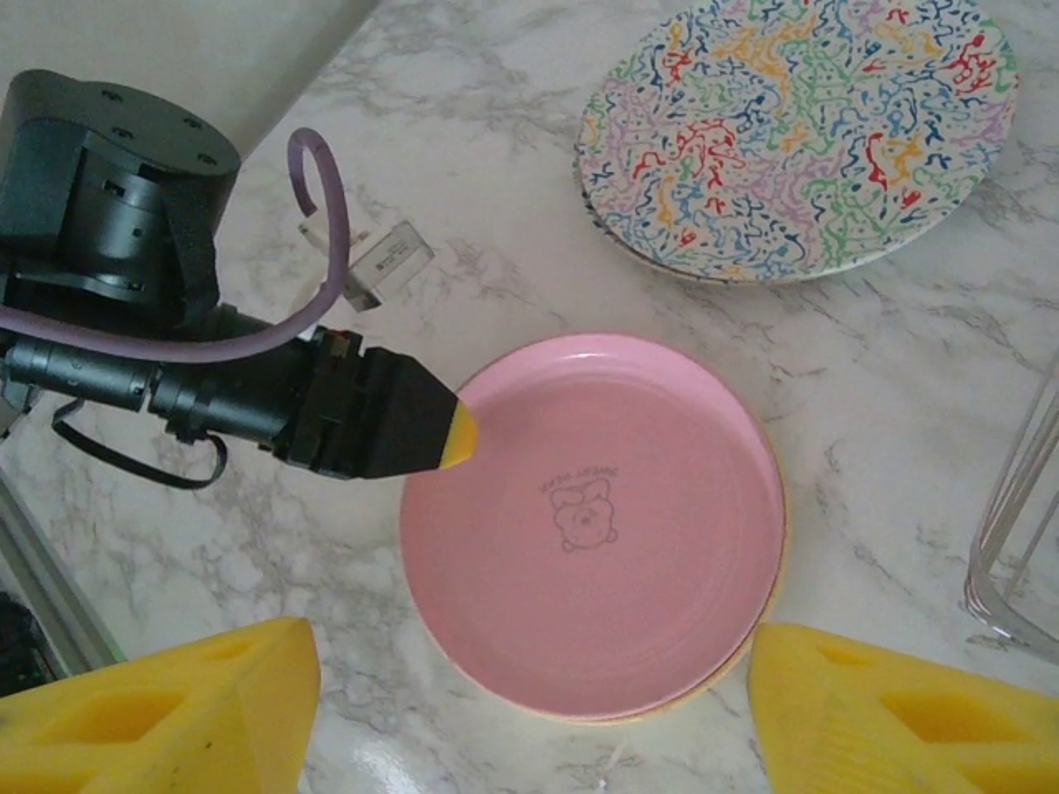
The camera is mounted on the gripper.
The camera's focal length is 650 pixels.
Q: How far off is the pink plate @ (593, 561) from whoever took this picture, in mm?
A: 344mm.
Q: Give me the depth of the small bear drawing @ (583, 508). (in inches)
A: 14.0in.
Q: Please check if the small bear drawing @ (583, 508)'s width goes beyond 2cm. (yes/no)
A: Yes.
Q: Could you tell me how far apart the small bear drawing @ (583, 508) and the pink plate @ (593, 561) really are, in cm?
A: 2.9cm.
